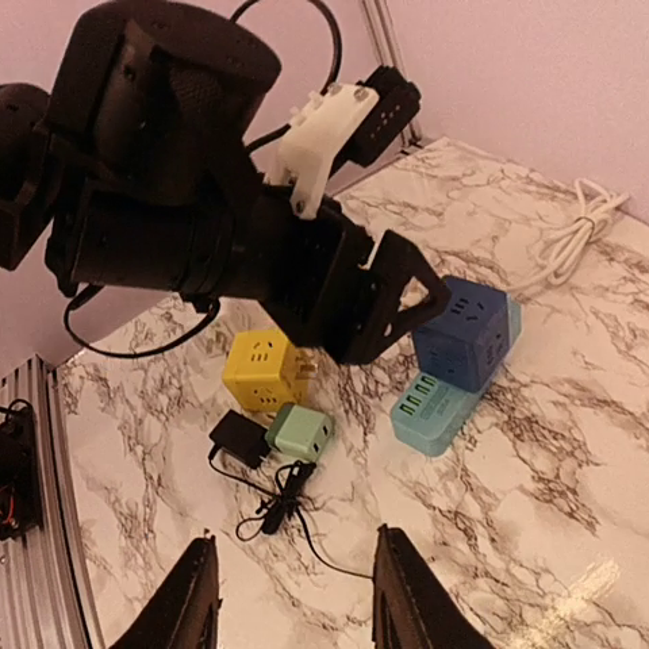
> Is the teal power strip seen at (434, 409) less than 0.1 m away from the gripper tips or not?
nope
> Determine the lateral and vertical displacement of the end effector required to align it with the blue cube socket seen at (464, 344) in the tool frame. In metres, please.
In the gripper's frame, pointing the fingers straight at the blue cube socket seen at (464, 344) calls for a shift of 0.127 m right and 0.063 m down.
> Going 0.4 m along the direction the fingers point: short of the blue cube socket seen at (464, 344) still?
nope
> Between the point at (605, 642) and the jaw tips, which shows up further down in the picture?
The point at (605, 642) is further down in the picture.
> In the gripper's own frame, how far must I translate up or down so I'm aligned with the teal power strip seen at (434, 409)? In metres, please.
In the gripper's own frame, the vertical correction needed to align with the teal power strip seen at (434, 409) is 0.126 m down.
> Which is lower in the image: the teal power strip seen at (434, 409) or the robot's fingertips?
In the image, the robot's fingertips appear lower than the teal power strip seen at (434, 409).
